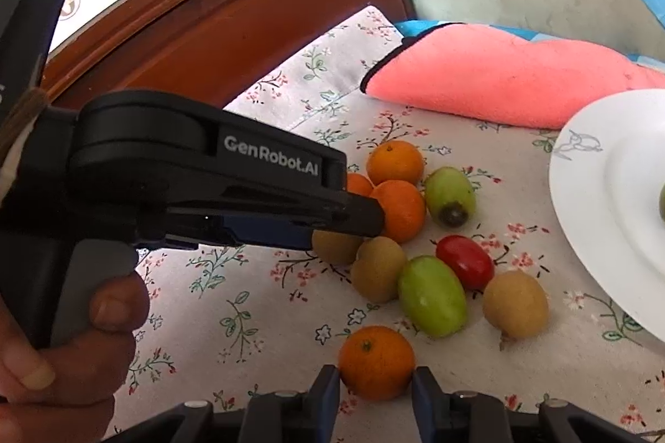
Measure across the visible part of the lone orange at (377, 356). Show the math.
Physical size ≈ 2.8 cm
Edges: (363, 399), (388, 327)
Apparent size = √((388 − 363)² + (399 − 327)²) = 76 px
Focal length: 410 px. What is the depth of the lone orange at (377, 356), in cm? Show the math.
Depth = focal length × physical size ÷ apparent size = 410 × 2.8 ÷ 76 = 15.1 cm
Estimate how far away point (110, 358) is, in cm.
10.8
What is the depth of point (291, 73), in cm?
34.4
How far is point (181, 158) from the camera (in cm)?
8.5
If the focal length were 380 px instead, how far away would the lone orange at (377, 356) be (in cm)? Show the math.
Depth = focal length × physical size ÷ apparent size = 380 × 2.8 ÷ 76 = 14.0 cm
